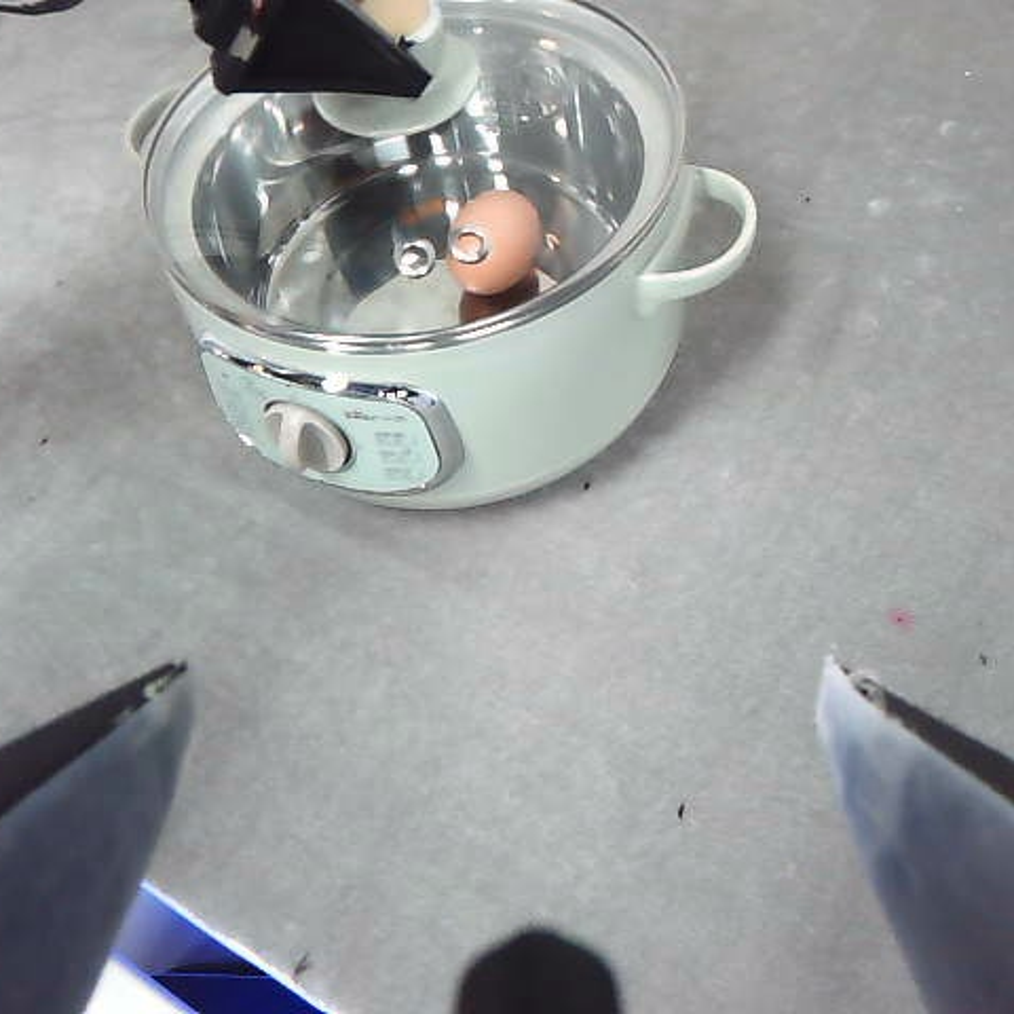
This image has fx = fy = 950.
Reading across the image the way English is read, which one comes earlier, the lid or the egg @ (501, 239)?
a) the lid b) the egg
a
From the camera's view, which of the two is not the leftmost: the egg @ (501, 239) or the lid?
a) the lid b) the egg
b
